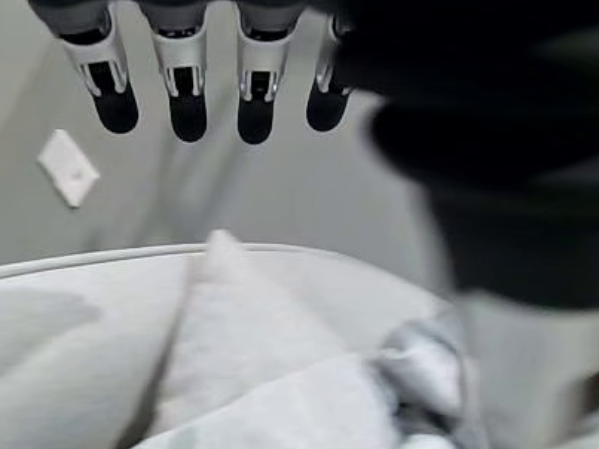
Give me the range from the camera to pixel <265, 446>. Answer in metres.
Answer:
0.219 m
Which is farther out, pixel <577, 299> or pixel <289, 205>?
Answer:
Pixel <289, 205>
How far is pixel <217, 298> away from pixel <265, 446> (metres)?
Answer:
0.102 m
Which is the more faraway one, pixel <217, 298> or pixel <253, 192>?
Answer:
Pixel <253, 192>
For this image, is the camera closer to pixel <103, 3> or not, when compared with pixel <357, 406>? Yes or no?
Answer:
Yes
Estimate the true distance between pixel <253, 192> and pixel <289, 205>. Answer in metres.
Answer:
0.072 m
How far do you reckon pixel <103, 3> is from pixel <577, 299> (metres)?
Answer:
0.104 m
